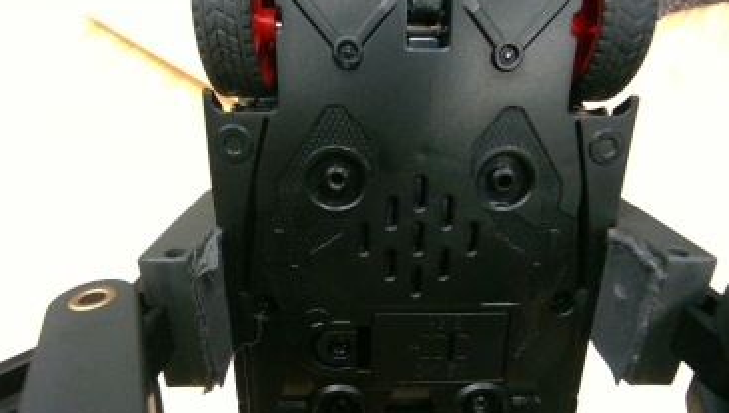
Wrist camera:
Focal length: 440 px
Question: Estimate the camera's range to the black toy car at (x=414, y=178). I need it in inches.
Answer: Roughly 3.1 in from the viewpoint.

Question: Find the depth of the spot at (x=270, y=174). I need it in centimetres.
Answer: Roughly 7.8 cm from the viewpoint.

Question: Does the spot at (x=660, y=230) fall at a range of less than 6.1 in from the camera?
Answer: Yes.

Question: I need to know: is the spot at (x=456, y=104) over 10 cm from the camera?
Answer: No.

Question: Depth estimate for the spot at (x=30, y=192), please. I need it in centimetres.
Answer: Approximately 22.6 cm.

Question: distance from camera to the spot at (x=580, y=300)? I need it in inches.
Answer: Its depth is about 3.2 in.

